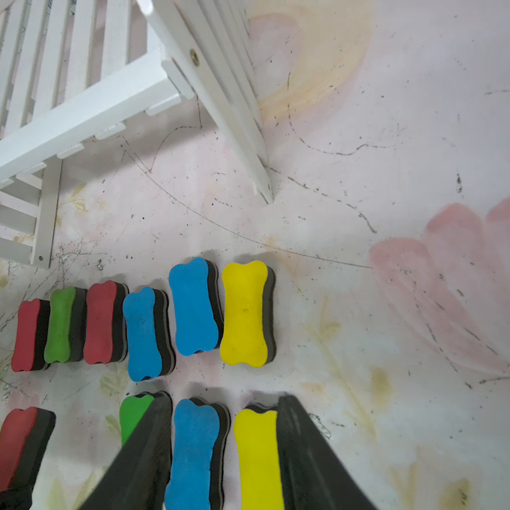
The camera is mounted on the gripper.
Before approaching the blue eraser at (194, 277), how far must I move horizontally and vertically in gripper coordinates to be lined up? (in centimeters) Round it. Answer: Left by 2 centimeters; down by 4 centimeters.
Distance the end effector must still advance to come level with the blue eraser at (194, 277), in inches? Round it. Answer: Approx. 6 inches.
